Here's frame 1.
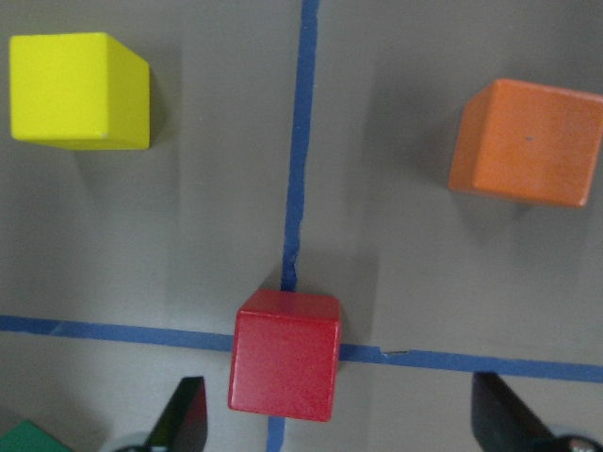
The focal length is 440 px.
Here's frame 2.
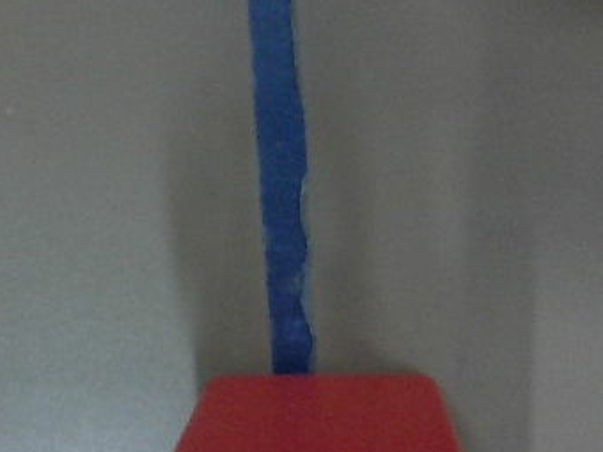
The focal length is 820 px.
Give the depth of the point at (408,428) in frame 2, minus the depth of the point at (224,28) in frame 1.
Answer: -99 millimeters
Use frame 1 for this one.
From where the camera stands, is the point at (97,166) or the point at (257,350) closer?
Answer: The point at (257,350)
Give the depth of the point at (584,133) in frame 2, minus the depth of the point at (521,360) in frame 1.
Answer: -79 millimeters
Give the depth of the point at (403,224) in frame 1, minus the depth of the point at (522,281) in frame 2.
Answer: 75 millimeters
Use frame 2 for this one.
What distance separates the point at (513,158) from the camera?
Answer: Approximately 165 millimeters
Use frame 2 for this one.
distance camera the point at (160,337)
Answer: Approximately 175 millimeters
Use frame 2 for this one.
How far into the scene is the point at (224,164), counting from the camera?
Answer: Approximately 168 millimeters
